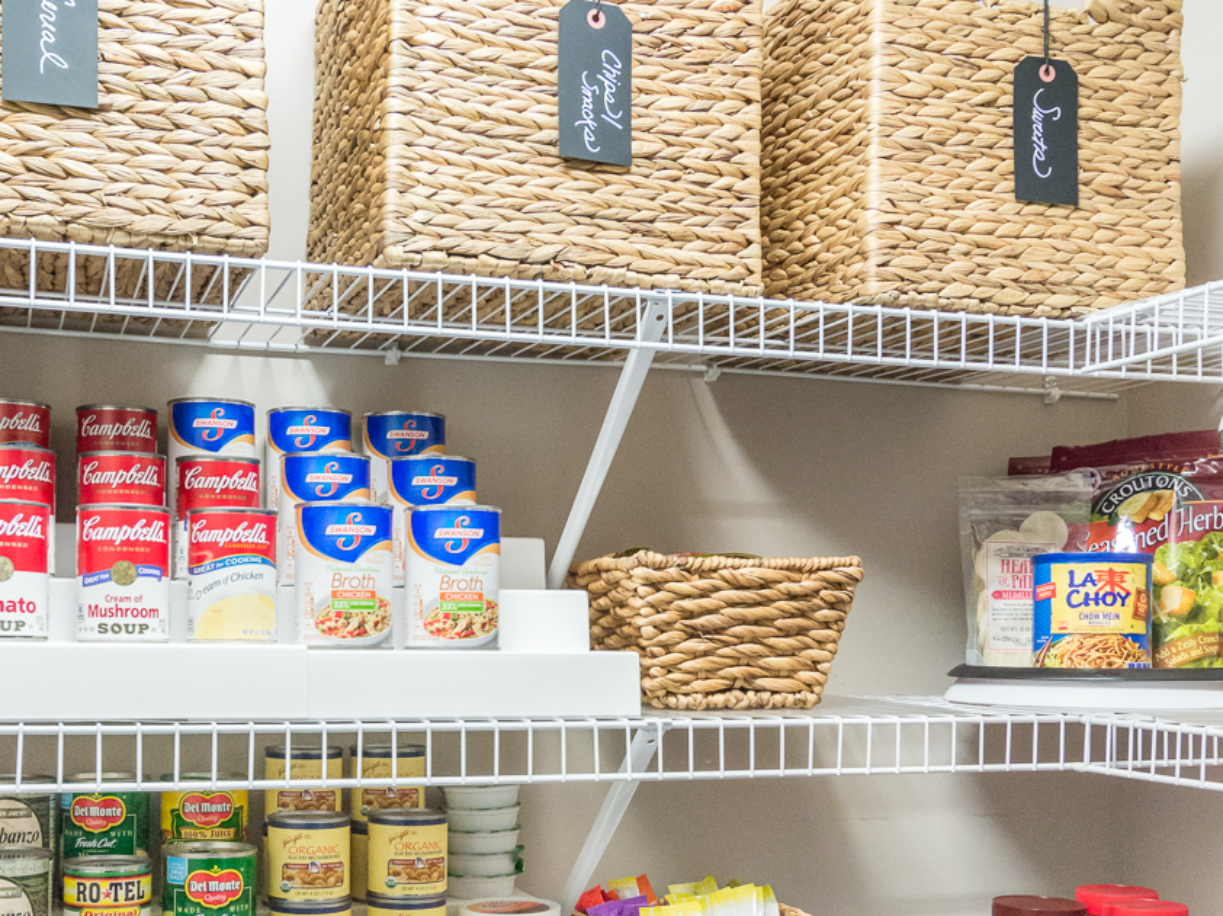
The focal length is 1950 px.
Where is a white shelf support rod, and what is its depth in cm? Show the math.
Pixel: (610, 434)
Endpoints: (551, 590), (663, 298)
Span in pixels = √((663 - 551)² + (590 - 298)²) = 313 px
Actual span ≈ 23.6 cm
Distance from the camera = focal length · actual span / span in pixels = 1950 · 23.6 / 313 = 147.0 cm
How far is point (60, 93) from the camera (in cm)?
125.4
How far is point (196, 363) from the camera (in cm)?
157.9
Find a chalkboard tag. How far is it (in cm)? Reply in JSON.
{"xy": [48, 16], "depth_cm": 125.2}
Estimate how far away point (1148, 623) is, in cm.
158.3
